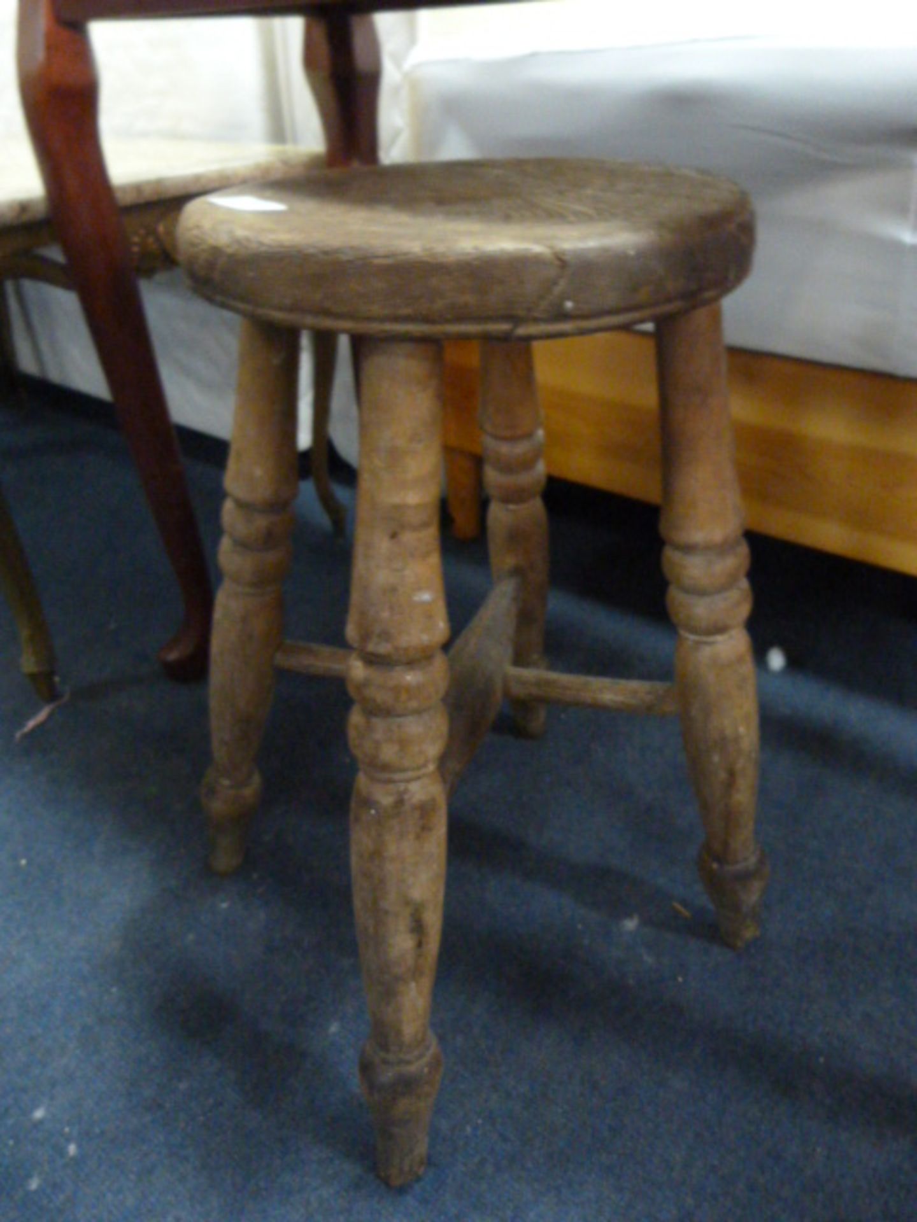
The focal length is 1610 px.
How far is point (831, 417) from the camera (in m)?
1.32
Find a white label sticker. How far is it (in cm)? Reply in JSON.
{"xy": [247, 203], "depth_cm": 93.1}
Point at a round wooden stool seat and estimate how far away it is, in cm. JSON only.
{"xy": [472, 247], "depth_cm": 81.1}
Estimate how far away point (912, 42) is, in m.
1.14
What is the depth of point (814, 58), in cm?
118.2
